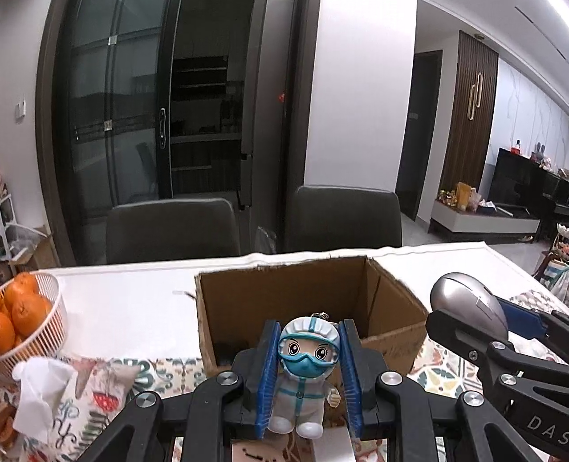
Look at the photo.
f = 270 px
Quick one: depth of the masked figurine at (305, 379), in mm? 95 mm
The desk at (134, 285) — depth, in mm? 510 mm
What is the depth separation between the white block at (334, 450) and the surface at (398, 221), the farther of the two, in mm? 639 mm
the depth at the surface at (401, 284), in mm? 299 mm
